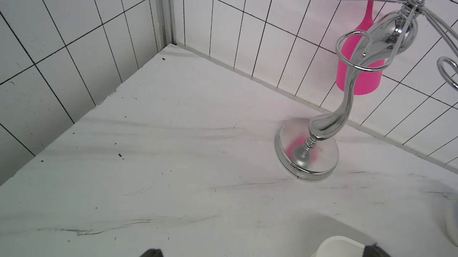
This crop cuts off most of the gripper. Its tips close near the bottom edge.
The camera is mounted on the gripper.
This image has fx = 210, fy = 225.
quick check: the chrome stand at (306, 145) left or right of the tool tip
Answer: right
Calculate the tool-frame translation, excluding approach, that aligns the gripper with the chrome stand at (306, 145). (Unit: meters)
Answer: 0.107 to the right, 0.127 down
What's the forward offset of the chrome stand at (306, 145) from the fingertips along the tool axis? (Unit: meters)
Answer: 0.331
